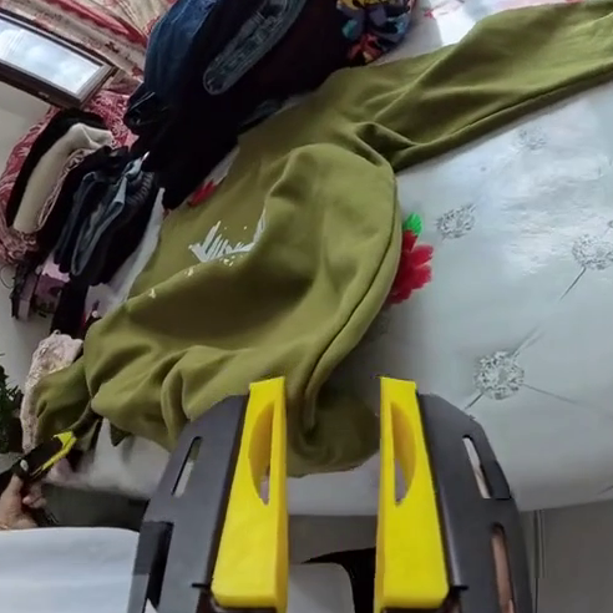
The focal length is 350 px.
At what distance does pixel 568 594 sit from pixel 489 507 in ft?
3.691

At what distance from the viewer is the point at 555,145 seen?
28.4 centimetres

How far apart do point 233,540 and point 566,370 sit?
244 mm

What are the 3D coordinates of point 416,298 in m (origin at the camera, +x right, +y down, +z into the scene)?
(0.100, -0.010, 0.313)

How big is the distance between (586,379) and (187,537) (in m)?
0.255

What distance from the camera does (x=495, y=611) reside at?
0.137 ft

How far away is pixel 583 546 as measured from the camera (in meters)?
0.635

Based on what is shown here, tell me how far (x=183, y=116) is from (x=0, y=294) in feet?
5.078

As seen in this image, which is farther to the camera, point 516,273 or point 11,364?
point 11,364

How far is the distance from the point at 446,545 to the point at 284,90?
820mm

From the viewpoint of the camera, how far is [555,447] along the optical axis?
192 mm

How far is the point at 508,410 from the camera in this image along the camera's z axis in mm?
219

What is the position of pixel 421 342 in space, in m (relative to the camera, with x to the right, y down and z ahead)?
(0.098, 0.028, 0.289)

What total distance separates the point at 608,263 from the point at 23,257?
2024 mm

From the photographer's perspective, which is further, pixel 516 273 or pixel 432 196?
pixel 432 196

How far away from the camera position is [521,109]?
1.038 feet

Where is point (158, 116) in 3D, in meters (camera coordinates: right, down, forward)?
(-0.343, -0.471, 0.760)

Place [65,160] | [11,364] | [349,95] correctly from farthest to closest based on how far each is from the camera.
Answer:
1. [11,364]
2. [65,160]
3. [349,95]

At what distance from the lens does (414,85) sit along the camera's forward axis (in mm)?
380

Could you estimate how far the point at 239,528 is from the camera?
0.203 feet

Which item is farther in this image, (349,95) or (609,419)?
(349,95)

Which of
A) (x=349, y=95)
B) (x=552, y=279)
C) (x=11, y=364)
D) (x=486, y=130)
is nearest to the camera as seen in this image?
(x=552, y=279)

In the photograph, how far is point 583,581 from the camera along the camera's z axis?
22.73 inches
